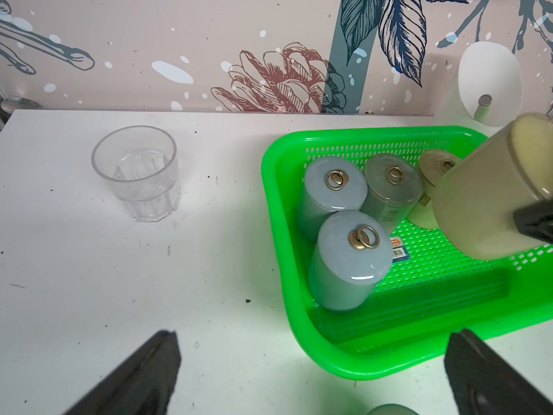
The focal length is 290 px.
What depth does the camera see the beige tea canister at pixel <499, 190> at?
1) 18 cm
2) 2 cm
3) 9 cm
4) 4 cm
1)
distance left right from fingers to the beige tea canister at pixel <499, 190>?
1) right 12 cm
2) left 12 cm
1)
